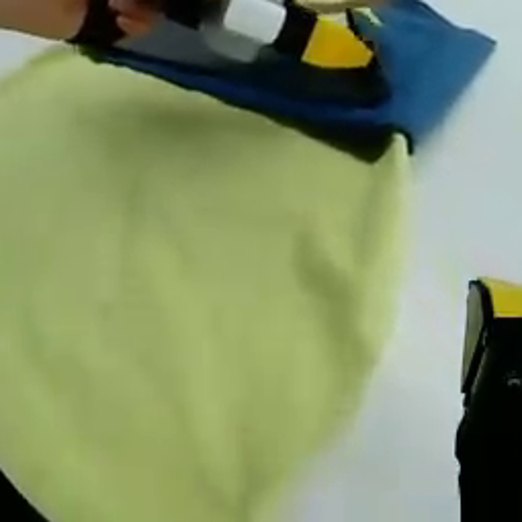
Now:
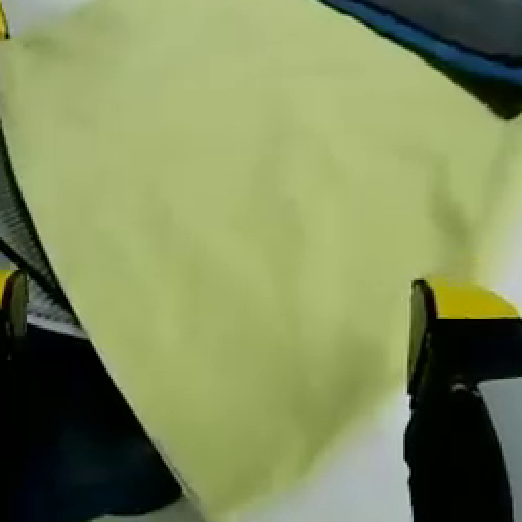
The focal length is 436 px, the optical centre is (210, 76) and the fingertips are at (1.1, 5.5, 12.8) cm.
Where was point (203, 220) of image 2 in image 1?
[76, 331]
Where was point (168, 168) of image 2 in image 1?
[37, 283]
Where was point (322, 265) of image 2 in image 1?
[197, 357]
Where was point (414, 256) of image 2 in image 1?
[291, 329]
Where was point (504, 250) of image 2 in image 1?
[387, 300]
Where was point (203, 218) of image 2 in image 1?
[76, 328]
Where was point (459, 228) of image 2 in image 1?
[335, 289]
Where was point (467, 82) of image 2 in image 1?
[324, 134]
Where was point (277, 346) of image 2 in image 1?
[172, 446]
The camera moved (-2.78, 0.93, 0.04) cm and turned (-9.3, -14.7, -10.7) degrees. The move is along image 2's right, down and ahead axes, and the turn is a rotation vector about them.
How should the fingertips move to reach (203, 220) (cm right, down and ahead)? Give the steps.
Same point in image 1: (76, 331)
Lens distortion: too large to triangulate
Depth ≈ 18.4 cm
Right of the camera ≈ -0.3 cm
Down from the camera ≈ 6.3 cm
From the fingertips = (right, down, depth) − fingertips = (-0.3, 6.3, 18.4) − (1.1, 5.5, 12.8) = (-1.4, 0.8, 5.6) cm
Is that point where the fingertips would close? no
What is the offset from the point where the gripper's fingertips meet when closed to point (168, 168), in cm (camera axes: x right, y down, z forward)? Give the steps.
Same point in image 1: (37, 283)
Lens distortion: too large to triangulate
Depth ≈ 21.2 cm
Right of the camera = (x − centre x) × depth ÷ focal length = (168 − 210) × 21.2 ÷ 436 = -2.0 cm
Down from the camera = (y − centre y) × depth ÷ focal length = (168 − 76) × 21.2 ÷ 436 = 4.5 cm
From the fingertips = (right, down, depth) − fingertips = (-2.0, 4.5, 21.2) − (1.1, 5.5, 12.8) = (-3.1, -1.0, 8.4) cm
Is that point where the fingertips would close? no
